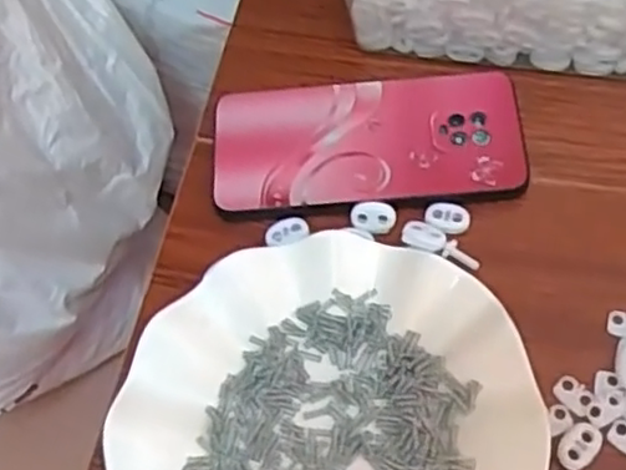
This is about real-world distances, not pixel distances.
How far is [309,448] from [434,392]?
6.2 cm

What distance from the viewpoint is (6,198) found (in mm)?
652

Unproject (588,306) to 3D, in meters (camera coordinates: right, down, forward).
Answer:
(0.134, 0.035, 0.382)

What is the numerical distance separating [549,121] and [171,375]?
0.789 ft

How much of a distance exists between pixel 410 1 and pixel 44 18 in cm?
34.9

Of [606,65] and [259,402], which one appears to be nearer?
[259,402]

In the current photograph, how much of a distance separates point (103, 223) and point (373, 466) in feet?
1.40

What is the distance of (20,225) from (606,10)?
0.49m

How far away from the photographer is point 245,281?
387 millimetres

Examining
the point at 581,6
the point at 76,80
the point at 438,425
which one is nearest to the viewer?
the point at 438,425

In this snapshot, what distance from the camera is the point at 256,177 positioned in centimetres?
42.1

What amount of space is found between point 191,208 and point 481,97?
16.7 cm

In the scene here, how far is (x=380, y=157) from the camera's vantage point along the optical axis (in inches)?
16.58

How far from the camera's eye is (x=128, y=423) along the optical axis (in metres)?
0.36

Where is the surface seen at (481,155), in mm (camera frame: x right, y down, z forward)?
(88, -42, 414)

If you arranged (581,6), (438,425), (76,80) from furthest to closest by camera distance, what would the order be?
1. (76,80)
2. (581,6)
3. (438,425)

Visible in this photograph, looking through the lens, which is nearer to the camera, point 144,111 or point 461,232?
point 461,232

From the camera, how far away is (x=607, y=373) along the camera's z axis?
364 mm

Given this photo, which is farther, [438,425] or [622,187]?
[622,187]

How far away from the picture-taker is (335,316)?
382 millimetres

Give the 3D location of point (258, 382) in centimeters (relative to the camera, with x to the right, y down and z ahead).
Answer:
(-2.5, 6.8, 37.5)

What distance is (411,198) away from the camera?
1.348 feet

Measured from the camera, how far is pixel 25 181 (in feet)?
2.15
